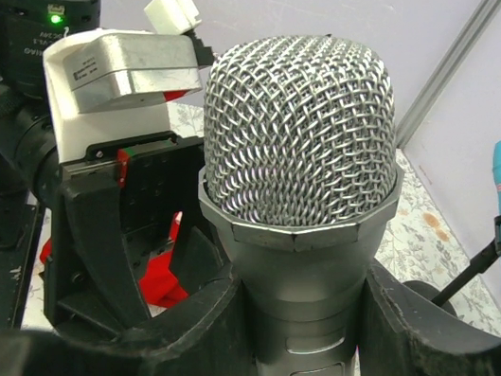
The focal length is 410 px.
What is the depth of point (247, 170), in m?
0.089
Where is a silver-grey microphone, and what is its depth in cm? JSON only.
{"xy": [302, 172], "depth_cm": 8.7}
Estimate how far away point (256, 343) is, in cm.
12.3
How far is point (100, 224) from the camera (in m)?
0.177
